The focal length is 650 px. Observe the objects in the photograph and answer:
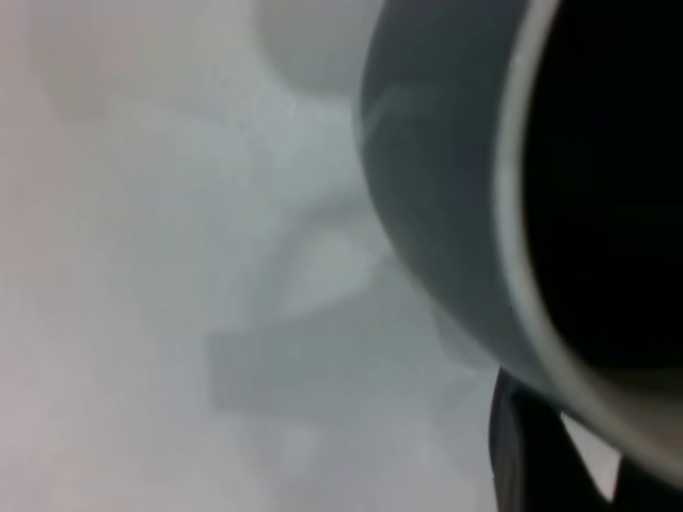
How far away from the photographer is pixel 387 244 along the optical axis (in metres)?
0.170

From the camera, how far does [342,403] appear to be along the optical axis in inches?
7.12

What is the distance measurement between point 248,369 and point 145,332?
1.13 inches

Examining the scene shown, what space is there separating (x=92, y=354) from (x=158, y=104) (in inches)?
2.65

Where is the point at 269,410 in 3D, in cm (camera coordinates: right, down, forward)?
(-1.8, 4.1, 17.9)

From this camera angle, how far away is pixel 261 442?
182 millimetres

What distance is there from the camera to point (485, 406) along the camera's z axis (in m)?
0.185

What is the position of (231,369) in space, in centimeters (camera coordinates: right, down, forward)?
(-2.8, 2.9, 17.6)

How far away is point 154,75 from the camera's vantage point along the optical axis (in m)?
0.155

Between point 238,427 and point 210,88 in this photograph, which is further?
point 238,427

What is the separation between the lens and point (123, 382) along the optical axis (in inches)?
6.83

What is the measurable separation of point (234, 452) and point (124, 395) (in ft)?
0.111

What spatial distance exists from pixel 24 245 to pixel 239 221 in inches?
2.10

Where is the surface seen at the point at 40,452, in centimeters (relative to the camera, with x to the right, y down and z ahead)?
(-8.0, 5.2, 17.7)

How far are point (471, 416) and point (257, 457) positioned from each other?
61mm

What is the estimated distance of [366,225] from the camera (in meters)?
0.168

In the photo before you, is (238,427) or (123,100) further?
(238,427)

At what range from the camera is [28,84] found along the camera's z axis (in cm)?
15.3

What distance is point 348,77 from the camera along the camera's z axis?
0.520ft

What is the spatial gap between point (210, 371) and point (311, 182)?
0.058 m
